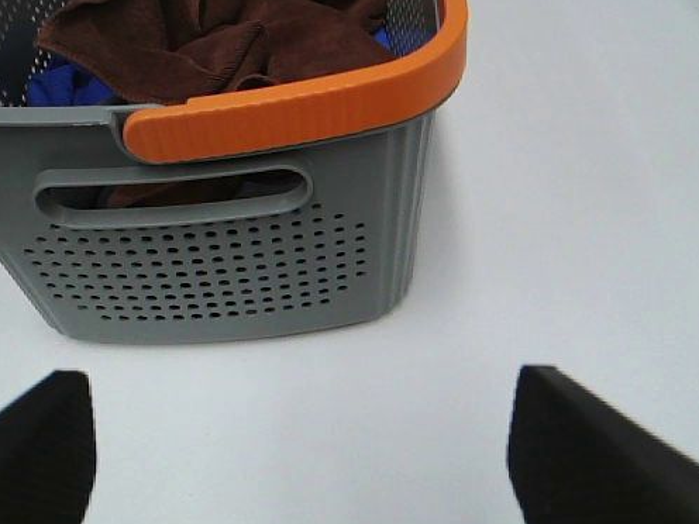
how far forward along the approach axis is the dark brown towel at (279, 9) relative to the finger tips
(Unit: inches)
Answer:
Roughly 15.8 inches
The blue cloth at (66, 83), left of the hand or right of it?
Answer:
Left
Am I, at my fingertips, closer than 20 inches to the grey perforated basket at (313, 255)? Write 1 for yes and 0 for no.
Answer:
1
